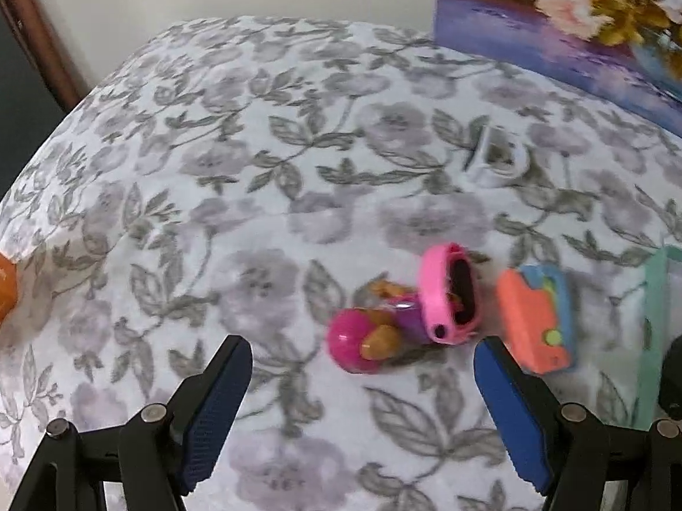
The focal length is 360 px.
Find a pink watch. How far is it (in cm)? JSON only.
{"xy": [448, 289], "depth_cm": 18.7}
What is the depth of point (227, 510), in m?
0.168
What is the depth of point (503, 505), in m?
0.161
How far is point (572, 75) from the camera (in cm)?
32.4
